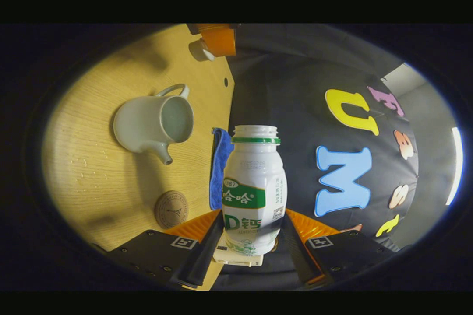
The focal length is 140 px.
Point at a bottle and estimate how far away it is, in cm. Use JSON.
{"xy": [253, 192], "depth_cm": 10.2}
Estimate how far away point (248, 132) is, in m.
0.101
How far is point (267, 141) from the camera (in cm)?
10.1
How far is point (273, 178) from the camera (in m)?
0.105
